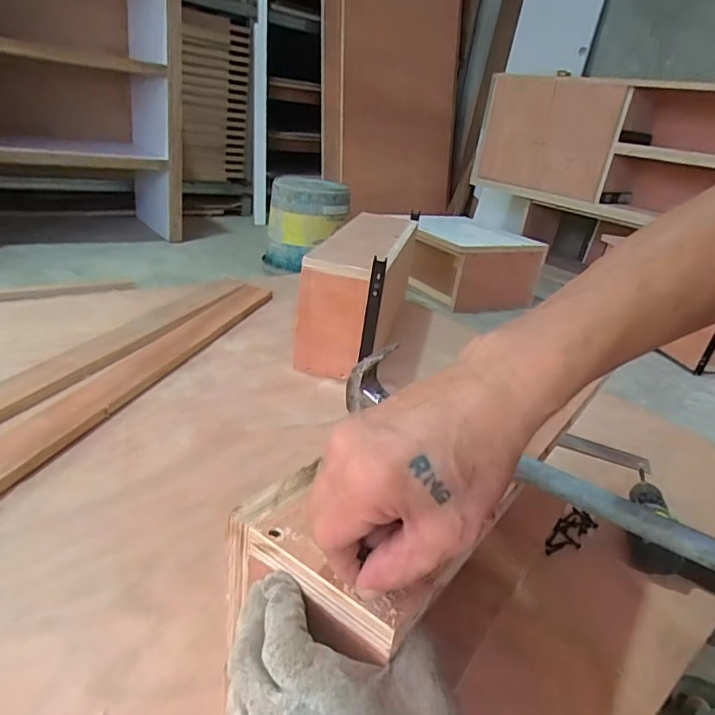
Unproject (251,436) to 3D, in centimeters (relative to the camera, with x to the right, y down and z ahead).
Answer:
(-16.0, 11.8, 78.6)

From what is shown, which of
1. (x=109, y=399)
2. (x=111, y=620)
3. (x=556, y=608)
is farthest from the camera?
(x=109, y=399)

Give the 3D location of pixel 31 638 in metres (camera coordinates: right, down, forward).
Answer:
(-0.291, 0.251, 0.468)

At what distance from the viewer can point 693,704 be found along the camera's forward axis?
1.874 ft

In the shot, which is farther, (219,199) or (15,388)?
(219,199)

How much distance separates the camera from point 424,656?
0.864 ft

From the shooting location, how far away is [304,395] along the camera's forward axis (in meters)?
0.927

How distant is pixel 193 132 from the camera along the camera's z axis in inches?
89.61

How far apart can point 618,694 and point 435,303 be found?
1324 millimetres

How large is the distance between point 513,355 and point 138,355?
79.8cm

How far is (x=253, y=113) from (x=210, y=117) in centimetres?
24.1

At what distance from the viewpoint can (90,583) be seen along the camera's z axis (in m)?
0.531

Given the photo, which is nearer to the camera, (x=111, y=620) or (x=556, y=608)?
(x=111, y=620)

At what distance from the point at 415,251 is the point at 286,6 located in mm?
1306

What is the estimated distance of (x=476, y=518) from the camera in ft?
0.746

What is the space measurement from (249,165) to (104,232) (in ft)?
2.410

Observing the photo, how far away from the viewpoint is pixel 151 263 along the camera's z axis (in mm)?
1759

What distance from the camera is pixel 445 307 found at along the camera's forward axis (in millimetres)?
1698

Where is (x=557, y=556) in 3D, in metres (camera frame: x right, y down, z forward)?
(0.247, 0.245, 0.644)

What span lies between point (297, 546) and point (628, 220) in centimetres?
187.6

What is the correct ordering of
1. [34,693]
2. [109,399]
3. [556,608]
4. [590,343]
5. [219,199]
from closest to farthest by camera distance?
[590,343] → [34,693] → [556,608] → [109,399] → [219,199]

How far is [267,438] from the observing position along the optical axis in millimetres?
786

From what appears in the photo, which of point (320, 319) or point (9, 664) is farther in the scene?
point (320, 319)
